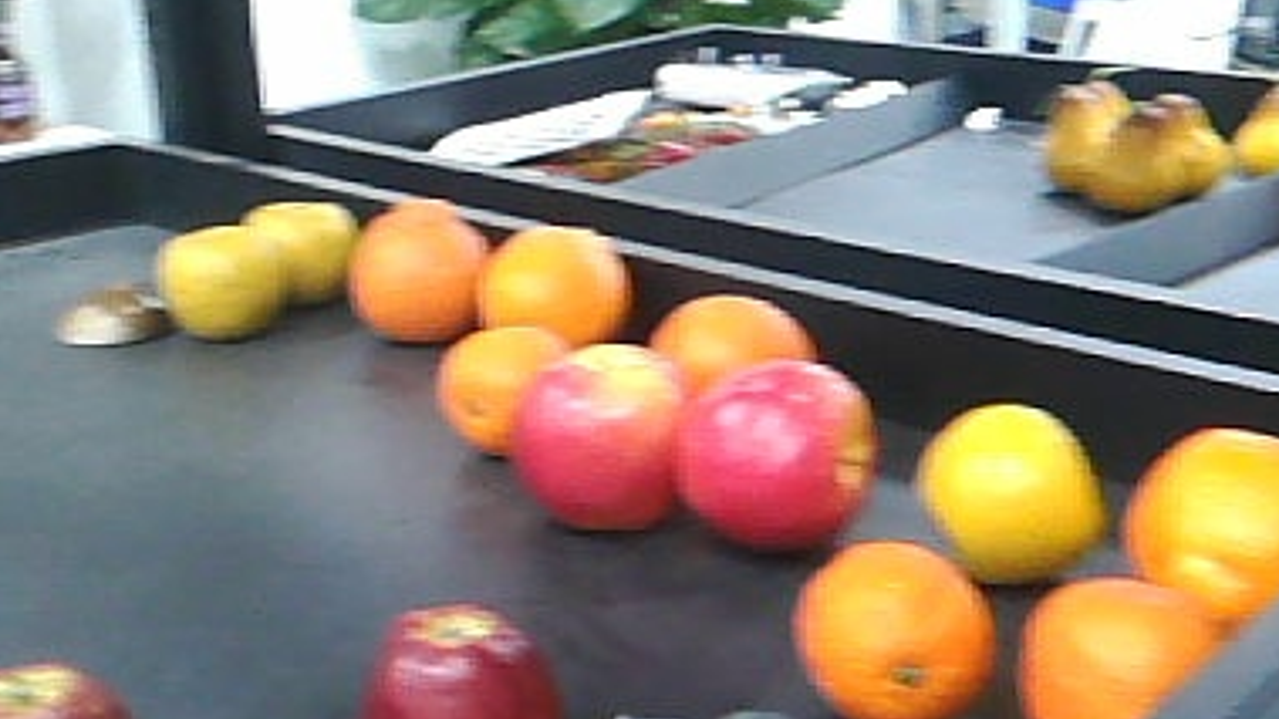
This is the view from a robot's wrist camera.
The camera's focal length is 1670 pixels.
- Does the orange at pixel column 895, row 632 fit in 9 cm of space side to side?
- Yes
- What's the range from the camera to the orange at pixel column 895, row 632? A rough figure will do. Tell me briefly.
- The orange at pixel column 895, row 632 appears at a camera distance of 25 in.
